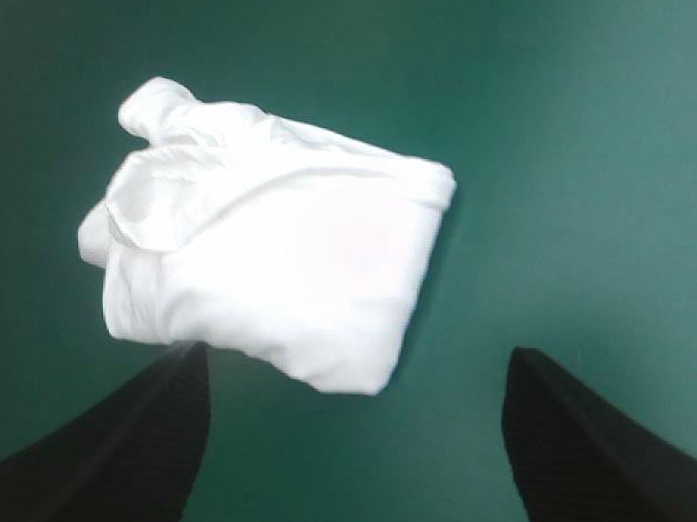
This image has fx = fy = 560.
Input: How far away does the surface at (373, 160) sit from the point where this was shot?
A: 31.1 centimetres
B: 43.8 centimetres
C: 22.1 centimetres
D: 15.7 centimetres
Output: A
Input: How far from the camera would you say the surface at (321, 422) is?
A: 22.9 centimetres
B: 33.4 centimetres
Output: B
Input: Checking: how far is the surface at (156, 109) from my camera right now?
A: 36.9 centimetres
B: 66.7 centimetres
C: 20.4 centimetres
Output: A
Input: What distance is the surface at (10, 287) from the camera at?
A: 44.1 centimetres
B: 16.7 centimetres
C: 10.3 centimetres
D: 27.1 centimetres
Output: A
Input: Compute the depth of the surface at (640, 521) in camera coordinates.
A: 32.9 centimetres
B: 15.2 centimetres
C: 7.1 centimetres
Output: C
